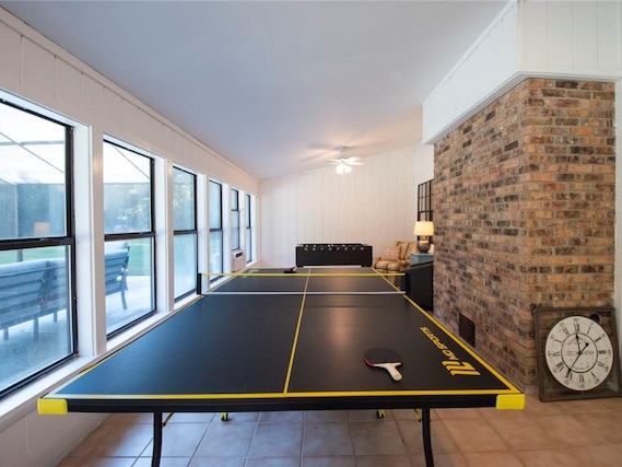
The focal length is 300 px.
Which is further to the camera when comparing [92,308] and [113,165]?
[113,165]

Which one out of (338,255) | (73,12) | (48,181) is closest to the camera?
(73,12)

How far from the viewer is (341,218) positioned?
801cm

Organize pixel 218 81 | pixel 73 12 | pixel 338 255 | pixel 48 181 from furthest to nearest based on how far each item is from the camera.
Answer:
1. pixel 338 255
2. pixel 218 81
3. pixel 48 181
4. pixel 73 12

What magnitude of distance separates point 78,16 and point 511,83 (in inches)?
109

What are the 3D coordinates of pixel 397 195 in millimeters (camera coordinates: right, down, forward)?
(2297, -1010, 7682)

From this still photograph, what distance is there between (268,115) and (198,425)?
2962 mm

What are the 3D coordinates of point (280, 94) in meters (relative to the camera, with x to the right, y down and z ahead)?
(-0.29, -1.34, 2.87)

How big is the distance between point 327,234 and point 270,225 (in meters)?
1.62

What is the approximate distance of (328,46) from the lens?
2.19 m

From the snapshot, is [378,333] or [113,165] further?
[113,165]

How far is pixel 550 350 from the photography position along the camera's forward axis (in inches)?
82.4

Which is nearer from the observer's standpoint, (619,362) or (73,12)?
(73,12)

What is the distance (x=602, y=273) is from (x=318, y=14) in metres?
2.78

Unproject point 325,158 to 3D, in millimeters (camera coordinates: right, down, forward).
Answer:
(333, -1673, 6534)

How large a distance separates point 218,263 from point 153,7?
163 inches

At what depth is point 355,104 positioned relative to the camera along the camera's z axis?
11.2 ft

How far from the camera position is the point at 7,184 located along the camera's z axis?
1.71 metres

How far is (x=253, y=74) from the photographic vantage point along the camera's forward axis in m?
2.43

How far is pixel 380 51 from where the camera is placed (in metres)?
2.37

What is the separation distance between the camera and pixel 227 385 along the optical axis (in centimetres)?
107

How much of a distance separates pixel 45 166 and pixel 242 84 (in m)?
1.51

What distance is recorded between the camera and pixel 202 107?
2904mm
